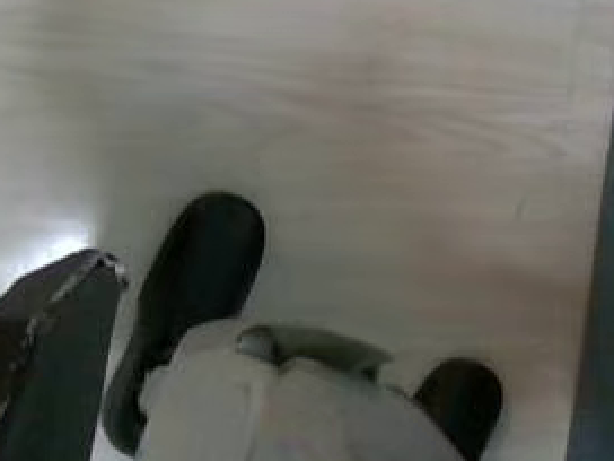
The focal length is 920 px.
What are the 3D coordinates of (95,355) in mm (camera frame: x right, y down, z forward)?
(-24, 14, 106)

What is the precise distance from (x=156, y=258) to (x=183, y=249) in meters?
0.03

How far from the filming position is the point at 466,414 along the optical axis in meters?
0.70

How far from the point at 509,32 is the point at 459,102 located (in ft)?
0.21

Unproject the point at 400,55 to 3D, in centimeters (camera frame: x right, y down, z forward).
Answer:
(7.0, -13.0, 67.2)

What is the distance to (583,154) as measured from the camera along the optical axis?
71.4 cm

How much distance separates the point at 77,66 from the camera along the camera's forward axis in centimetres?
63.1

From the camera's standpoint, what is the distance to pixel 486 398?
708 mm

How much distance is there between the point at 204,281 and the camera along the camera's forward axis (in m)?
0.63

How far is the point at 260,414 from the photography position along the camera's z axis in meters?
0.31

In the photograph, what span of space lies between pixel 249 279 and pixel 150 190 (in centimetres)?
9.5

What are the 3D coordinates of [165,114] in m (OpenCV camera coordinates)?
(-0.099, -0.083, 0.650)

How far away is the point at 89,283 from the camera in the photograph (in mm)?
103

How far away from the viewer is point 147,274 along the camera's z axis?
66.9cm

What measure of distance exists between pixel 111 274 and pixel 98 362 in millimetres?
12

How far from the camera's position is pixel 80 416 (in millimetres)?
98

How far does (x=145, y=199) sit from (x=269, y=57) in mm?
135
